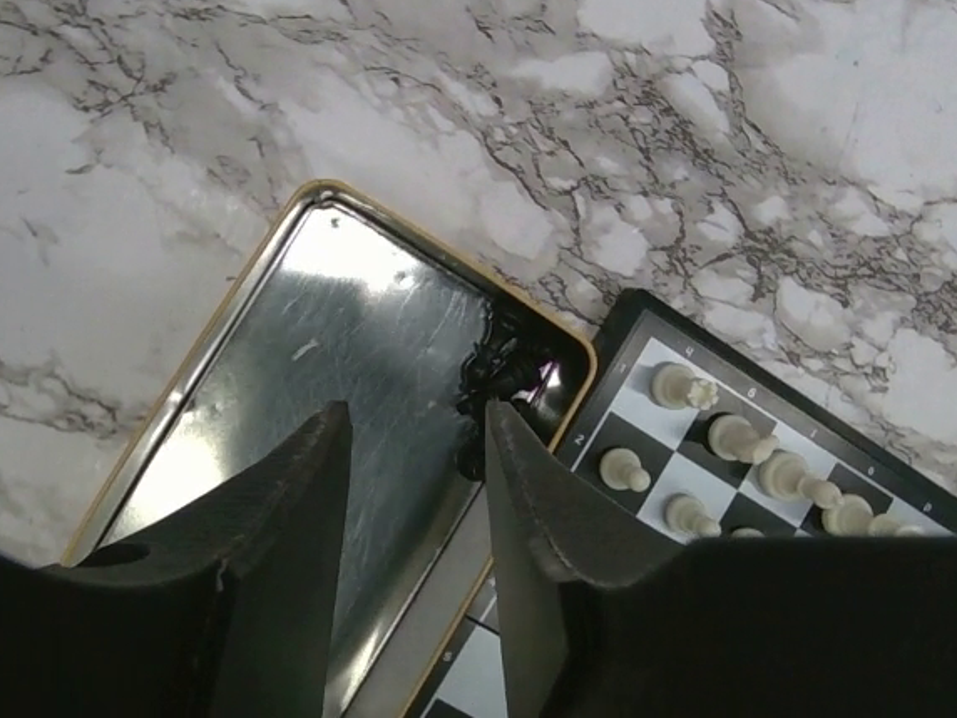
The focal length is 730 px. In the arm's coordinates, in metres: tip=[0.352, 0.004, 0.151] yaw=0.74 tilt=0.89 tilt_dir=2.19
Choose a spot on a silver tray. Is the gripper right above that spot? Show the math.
Silver tray: at (348, 320)
Going straight down, the gripper lands at: (380, 377)
Gap right in the image ≈ -0.012 m
Gap up in the image ≈ 0.021 m
Image right, in the arm's axes = (cos(yaw), sin(yaw)) = (cos(0.74), sin(0.74)) = (0.738, 0.674)
Image up, in the arm's axes = (-sin(yaw), cos(yaw)) = (-0.674, 0.738)
Move = gap right × image right + gap up × image up = -0.012 × (0.738, 0.674) + 0.021 × (-0.674, 0.738) = (-0.023, 0.007) m
New position = tip + move = (0.352, 0.004) + (-0.023, 0.007) = (0.329, 0.011) m
Length of the move = √((-0.023)² + 0.007²) = 0.024 m
Lined up (within 0.02 m)? 0.024 ≥ 0.02, so no
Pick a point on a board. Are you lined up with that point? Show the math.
Board: at (649, 337)
Going straight down, the gripper lands at: (380, 377)
Gap right in the image ≈ 0.103 m
Gap up in the image ≈ 0.015 m
Image right, in the arm's axes = (cos(yaw), sin(yaw)) = (cos(0.74), sin(0.74)) = (0.738, 0.674)
Image up, in the arm's axes = (-sin(yaw), cos(yaw)) = (-0.674, 0.738)
Move = gap right × image right + gap up × image up = 0.103 × (0.738, 0.674) + 0.015 × (-0.674, 0.738) = (0.066, 0.080) m
New position = tip + move = (0.352, 0.004) + (0.066, 0.080) = (0.418, 0.084) m
Length of the move = √(0.066² + 0.080²) = 0.104 m
Lined up (within 0.02 m)? 0.104 ≥ 0.02, so no
